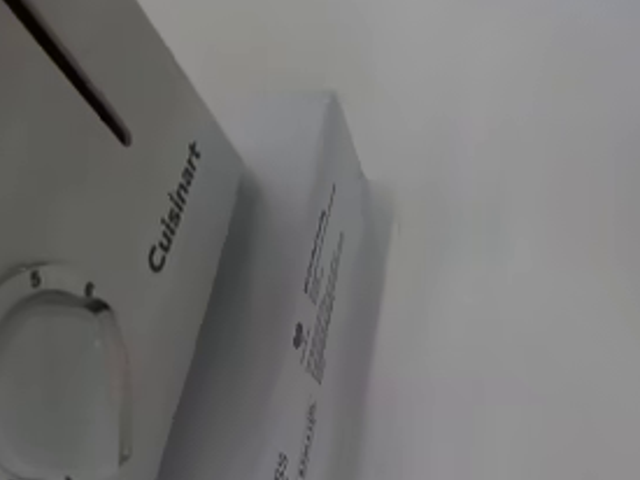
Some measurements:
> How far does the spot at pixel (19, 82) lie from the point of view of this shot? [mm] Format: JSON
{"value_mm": 145}
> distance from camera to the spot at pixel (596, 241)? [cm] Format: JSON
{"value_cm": 25.8}
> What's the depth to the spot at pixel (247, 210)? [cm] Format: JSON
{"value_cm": 24.0}
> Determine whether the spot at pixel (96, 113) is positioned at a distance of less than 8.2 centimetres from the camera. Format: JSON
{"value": false}
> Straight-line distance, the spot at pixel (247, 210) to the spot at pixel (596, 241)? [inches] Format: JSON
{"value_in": 5.0}
